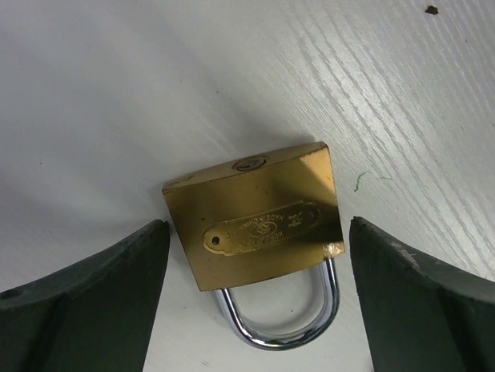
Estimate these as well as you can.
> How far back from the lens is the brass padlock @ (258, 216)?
About 0.137 metres
